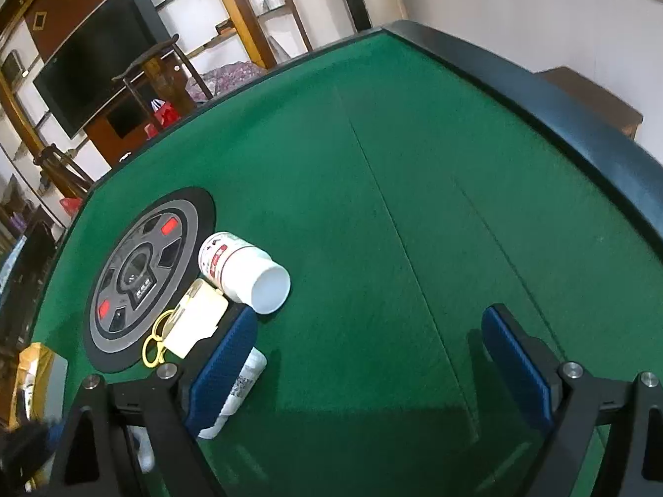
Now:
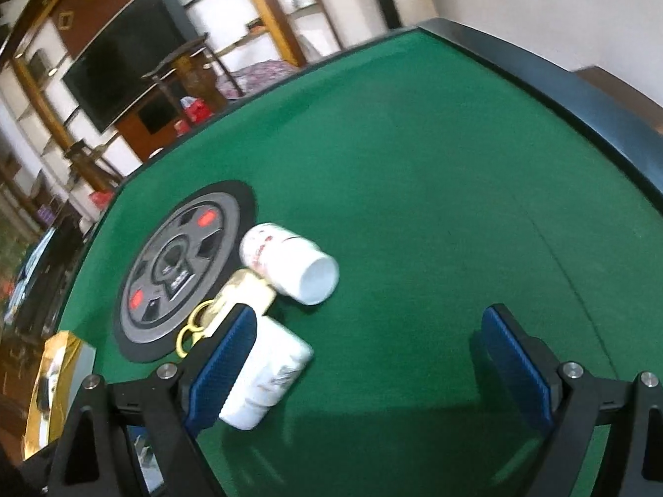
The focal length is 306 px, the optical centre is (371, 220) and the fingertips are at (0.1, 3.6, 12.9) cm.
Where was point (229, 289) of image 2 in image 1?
[186, 299]
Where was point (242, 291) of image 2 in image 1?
[198, 301]
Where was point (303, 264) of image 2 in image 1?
[255, 273]
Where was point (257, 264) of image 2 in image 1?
[213, 273]
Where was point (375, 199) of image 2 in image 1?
[331, 206]
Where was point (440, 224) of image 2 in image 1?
[395, 232]
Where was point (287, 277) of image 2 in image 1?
[240, 287]
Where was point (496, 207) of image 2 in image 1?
[452, 215]
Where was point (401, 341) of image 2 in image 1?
[357, 351]
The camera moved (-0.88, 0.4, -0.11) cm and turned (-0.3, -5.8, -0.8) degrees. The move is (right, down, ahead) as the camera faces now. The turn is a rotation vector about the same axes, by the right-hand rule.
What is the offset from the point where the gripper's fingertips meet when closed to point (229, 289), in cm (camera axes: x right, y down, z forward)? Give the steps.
In image 1: (186, 299)
Lens distortion: too large to triangulate
Depth by eye ≈ 17.1 cm
Right of the camera ≈ -8.7 cm
Down from the camera ≈ 4.2 cm
Offset = (right, down, depth) - fingertips = (-8.7, 4.2, 17.1) - (0.1, 3.6, 12.9) = (-8.8, 0.6, 4.2) cm
Would closing now pinch that exact spot? no
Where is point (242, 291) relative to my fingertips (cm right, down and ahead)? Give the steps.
In image 1: (198, 301)
Lens distortion: too large to triangulate
Depth by eye ≈ 16.7 cm
Right of the camera ≈ -7.6 cm
Down from the camera ≈ 4.2 cm
Offset = (right, down, depth) - fingertips = (-7.6, 4.2, 16.7) - (0.1, 3.6, 12.9) = (-7.7, 0.6, 3.8) cm
Would closing now pinch that exact spot? no
